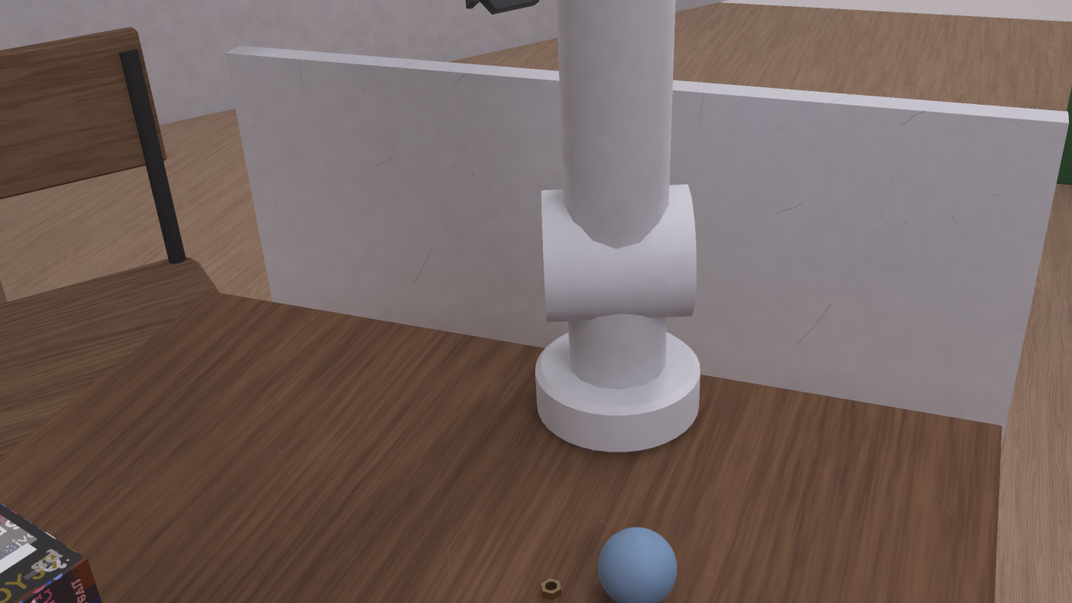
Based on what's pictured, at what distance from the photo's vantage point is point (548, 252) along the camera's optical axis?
24.31 inches

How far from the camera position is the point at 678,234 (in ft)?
2.024

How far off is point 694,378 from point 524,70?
10.44 inches

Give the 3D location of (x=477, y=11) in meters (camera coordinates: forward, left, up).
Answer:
(4.174, 0.221, 1.095)

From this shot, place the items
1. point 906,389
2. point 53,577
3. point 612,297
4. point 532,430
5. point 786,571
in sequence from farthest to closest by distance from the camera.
point 906,389
point 532,430
point 612,297
point 786,571
point 53,577

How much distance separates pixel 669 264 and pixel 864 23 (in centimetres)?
410.6

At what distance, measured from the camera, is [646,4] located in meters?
0.533

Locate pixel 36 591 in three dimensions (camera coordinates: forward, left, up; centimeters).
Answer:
(43.1, 19.5, -11.3)

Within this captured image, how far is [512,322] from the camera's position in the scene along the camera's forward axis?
89.2 cm

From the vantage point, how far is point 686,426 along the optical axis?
26.74 inches

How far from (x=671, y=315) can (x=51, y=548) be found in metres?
0.352

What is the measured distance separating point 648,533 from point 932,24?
13.884ft

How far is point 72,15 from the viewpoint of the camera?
3.464 metres

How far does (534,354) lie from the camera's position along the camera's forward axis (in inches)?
30.32

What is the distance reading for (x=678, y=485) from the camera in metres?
0.642

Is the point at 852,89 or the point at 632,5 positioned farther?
the point at 852,89

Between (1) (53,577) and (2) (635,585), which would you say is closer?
(1) (53,577)
